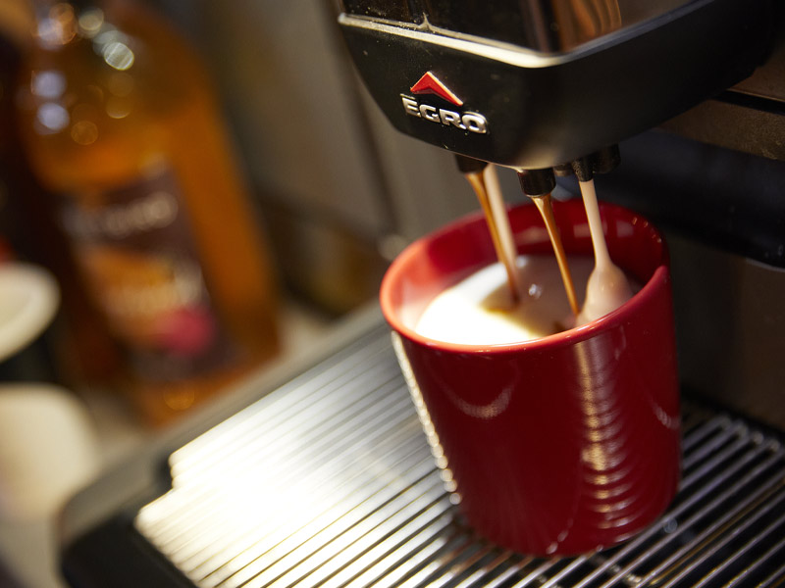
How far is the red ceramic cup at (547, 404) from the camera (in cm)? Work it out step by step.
Edges: (601, 203), (601, 547)
Actual span ≈ 11.6 cm
Span in pixels = 547 - 203 = 344 px
Focal length ≈ 880 px
Distance = focal length * actual span / span in pixels = 880 * 11.6 / 344 = 29.7 cm
